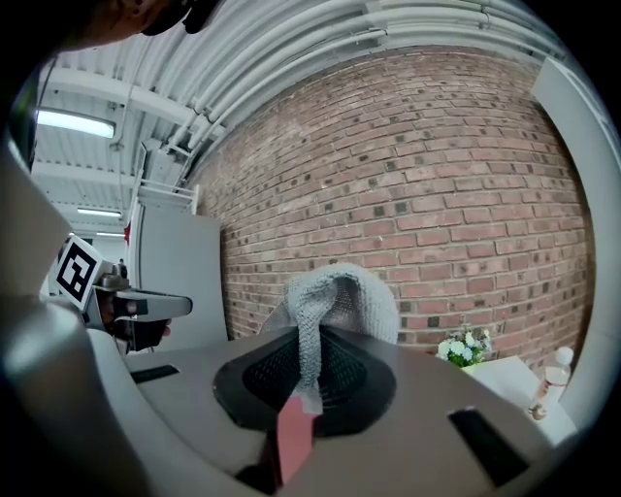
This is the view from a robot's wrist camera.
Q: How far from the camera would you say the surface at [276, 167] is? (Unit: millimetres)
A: 761 mm
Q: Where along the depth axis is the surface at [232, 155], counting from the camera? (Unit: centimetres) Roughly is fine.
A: 103 cm
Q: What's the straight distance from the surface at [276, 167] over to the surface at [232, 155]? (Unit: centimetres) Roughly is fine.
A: 65 cm
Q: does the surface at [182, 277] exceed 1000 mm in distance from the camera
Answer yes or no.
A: no
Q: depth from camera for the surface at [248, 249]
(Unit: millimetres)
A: 845 mm
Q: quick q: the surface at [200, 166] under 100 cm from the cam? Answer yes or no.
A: no
